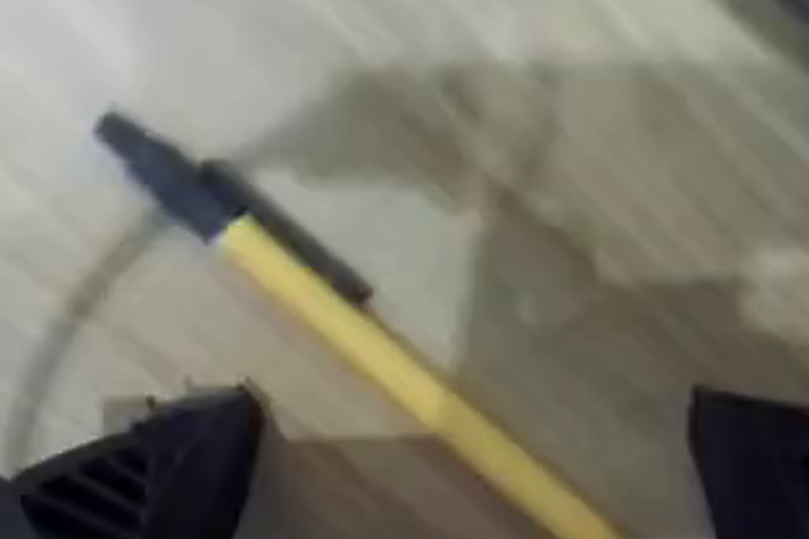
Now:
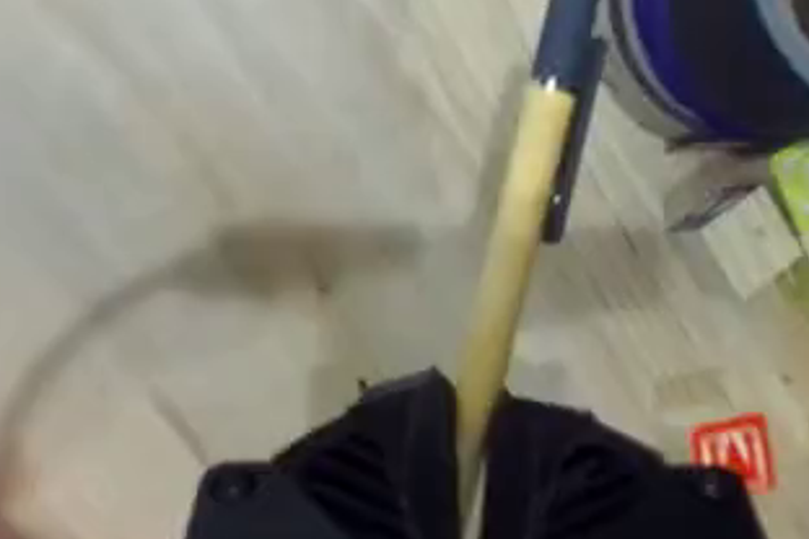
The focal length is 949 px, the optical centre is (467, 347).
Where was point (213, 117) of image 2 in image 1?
[114, 247]
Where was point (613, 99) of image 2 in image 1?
[749, 34]
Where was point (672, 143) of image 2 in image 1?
out of view
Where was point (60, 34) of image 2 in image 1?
out of view
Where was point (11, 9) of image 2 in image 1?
out of view
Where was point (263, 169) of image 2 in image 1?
[207, 305]
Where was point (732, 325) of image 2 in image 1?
out of view
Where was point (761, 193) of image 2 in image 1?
out of view
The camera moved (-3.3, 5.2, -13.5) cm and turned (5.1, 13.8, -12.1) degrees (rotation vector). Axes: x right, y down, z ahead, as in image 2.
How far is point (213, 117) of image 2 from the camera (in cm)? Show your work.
In image 1: (114, 247)
Lens distortion: small
With the camera's turn undone = (114, 247) rotated by (-5.1, -13.8, 12.1) degrees = (-146, 218)
Parallax in x = -146 − 213 = -359 px
Pixels from centre = -146 − 467 = -613 px
Depth = (focal length × move right − pixels from centre × move ahead) ÷ parallax = (949 × (-3.3) − (-613) × (-13.5)) ÷ (-359) = (-3131.7 − 8275.5) ÷ (-359) = -11407.2 ÷ (-359) = 31.8 cm
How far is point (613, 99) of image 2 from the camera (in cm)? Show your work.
In image 1: (749, 34)
Lens distortion: small
With the camera's turn undone = (749, 34) rotated by (-5.1, -13.8, 12.1) degrees = (557, 175)
Parallax in y = 175 − 99 = 76 px
Pixels from centre = 175 − 347 = -172 px
Depth = (focal length × move down − pixels from centre × move ahead) ÷ parallax = (949 × 5.2 − (-172) × (-13.5)) ÷ 76 = (4934.8 − 2322) ÷ 76 = 2612.8 ÷ 76 = 34.4 cm
